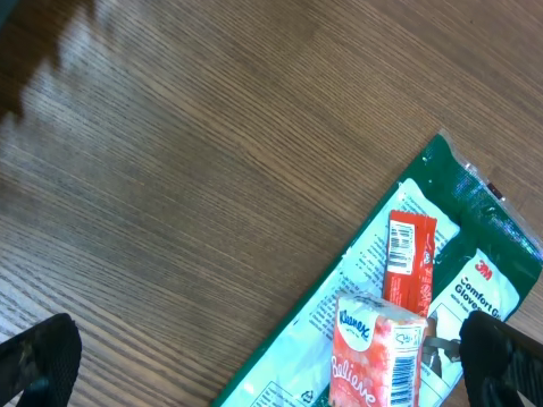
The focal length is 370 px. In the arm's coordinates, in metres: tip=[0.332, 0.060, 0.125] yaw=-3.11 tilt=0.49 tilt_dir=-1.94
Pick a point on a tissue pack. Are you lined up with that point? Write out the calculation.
Tissue pack: pixel (376, 353)
Going straight down, the gripper lands at: (226, 254)
Offset right in the image ≈ 0.073 m
Offset up in the image ≈ -0.045 m
Image right, in the arm's axes = (cos(yaw), sin(yaw)) = (cos(-3.11), sin(-3.11)) = (-1.000, -0.032)
Image up, in the arm's axes = (-sin(yaw), cos(yaw)) = (0.032, -1.000)
Move = offset right * image right + offset up * image up = 0.073 * (-1.000, -0.032) + (-0.045) * (0.032, -1.000) = (-0.074, 0.043) m
Goal = tip + move = (0.332, 0.060) + (-0.074, 0.043) = (0.258, 0.103) m
Length of the move = sqrt((-0.074)^2 + 0.043^2) = 0.086 m
Lined up (within 0.02 m)? 0.086 >= 0.02, so no
